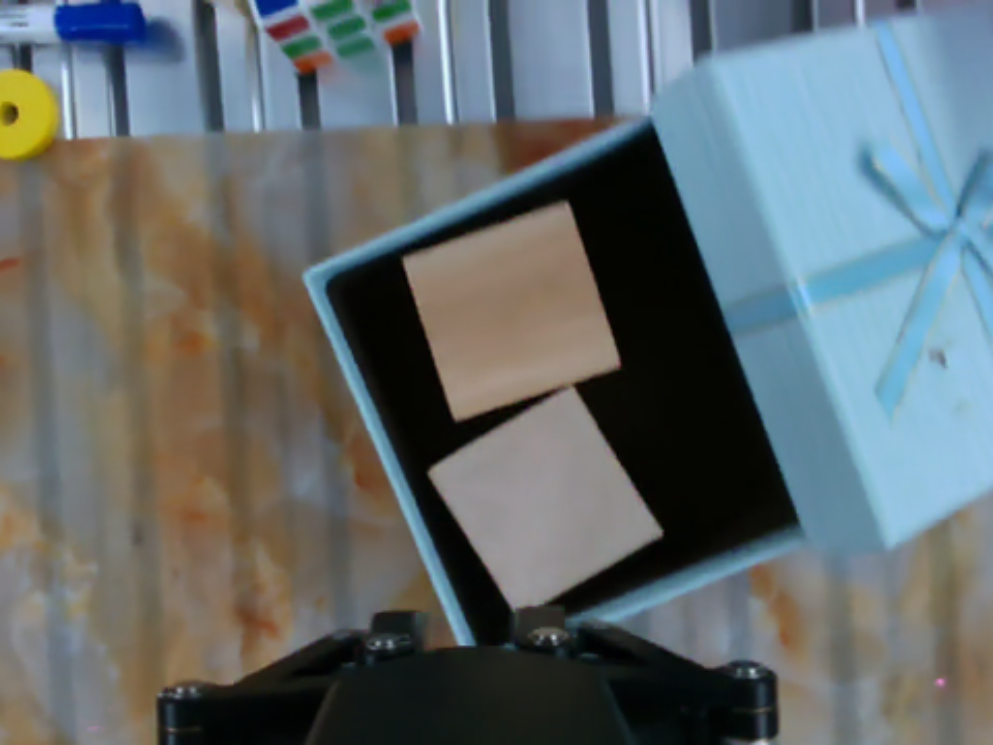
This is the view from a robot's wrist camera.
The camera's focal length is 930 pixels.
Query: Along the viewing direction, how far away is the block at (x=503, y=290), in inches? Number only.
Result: 12.4
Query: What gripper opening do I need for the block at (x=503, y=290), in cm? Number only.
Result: 5.9
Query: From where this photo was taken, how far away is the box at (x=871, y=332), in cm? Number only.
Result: 28.1
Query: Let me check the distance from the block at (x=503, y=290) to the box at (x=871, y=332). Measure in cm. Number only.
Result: 11.6
